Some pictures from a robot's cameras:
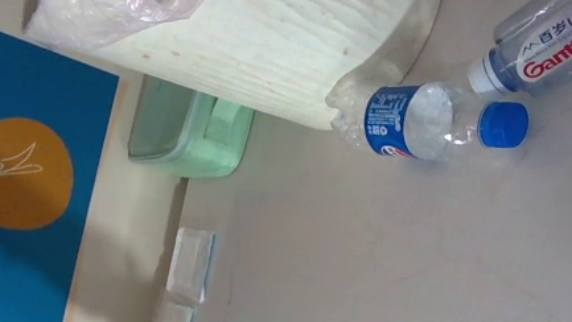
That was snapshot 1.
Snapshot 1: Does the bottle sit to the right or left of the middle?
right
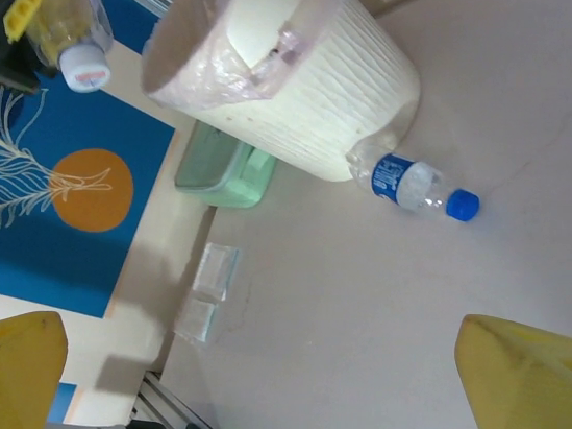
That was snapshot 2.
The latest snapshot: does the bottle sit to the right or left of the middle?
right
